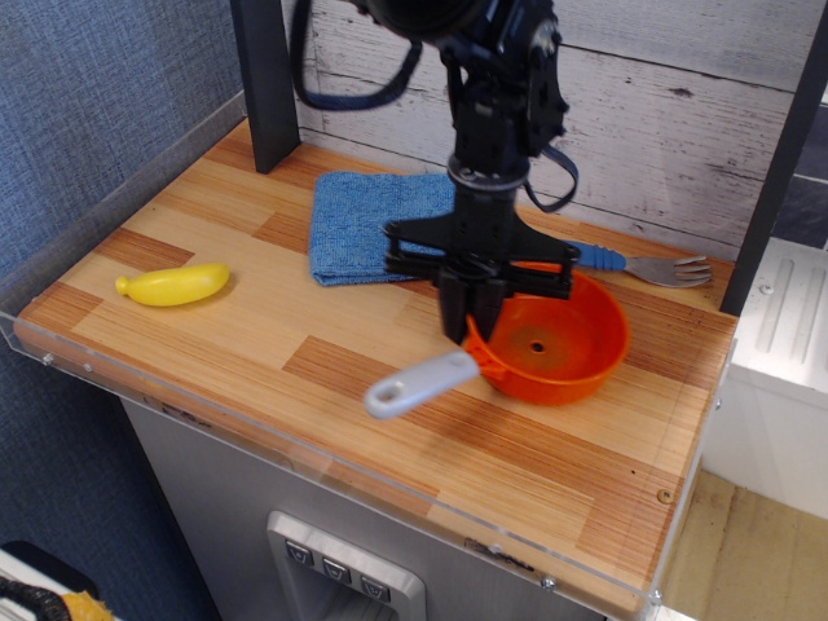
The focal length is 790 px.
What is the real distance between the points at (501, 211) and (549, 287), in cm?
5.7
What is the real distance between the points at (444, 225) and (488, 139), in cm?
7.0
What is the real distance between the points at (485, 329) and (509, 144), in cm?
11.4
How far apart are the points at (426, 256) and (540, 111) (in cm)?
10.9
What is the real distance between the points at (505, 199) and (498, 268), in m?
0.046
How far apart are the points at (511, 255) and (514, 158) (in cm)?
5.4
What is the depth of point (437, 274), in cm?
41.6
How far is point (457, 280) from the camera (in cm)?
41.4
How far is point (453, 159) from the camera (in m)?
0.383
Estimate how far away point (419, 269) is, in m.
0.426
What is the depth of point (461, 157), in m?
0.376
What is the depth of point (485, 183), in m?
0.368
